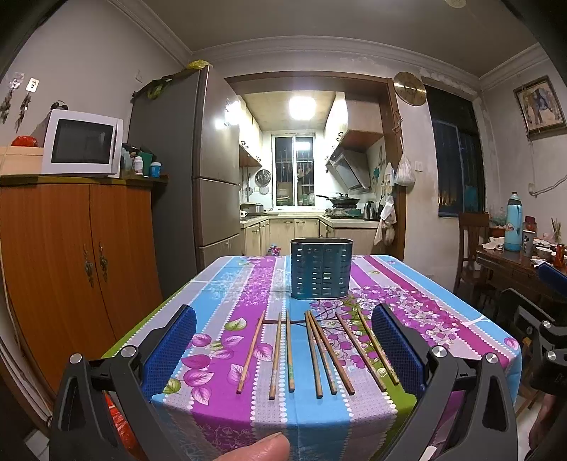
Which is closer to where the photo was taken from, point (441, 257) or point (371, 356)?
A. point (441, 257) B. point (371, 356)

B

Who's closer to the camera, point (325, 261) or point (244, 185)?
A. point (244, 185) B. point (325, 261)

B

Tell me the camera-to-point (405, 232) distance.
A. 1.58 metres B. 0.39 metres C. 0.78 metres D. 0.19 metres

A

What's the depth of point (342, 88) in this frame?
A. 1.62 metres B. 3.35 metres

A

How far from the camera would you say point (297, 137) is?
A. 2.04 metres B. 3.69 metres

B

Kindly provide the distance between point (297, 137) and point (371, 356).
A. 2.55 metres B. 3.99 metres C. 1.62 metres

B

